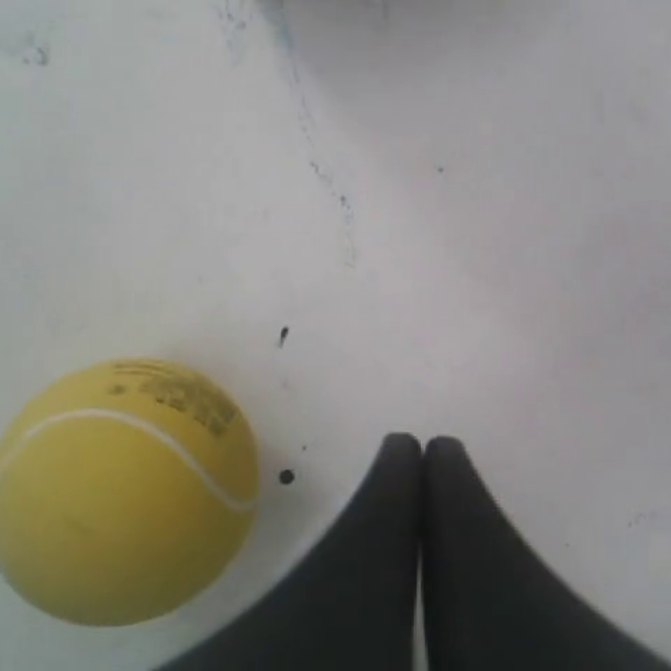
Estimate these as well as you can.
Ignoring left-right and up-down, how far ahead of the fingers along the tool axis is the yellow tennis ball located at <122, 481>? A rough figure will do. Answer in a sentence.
Looking down the gripper's axis, the fingertips are behind the yellow tennis ball located at <122, 481> by 13 mm.
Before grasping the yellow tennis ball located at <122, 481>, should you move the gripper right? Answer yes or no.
No.
